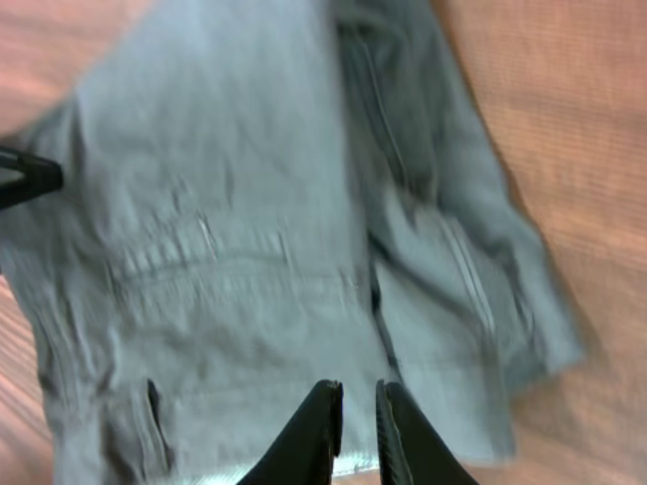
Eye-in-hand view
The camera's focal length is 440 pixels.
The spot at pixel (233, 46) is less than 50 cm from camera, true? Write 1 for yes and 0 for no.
1
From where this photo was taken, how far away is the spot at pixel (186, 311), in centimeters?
That's 26.1 cm.
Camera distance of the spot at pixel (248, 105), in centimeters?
Looks like 23.5 cm.
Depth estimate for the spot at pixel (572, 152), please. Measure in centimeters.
17.3 cm, roughly.
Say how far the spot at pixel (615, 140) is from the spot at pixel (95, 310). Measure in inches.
That's roughly 11.9 in.
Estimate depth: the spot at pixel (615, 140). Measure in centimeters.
It's roughly 16.6 cm from the lens.
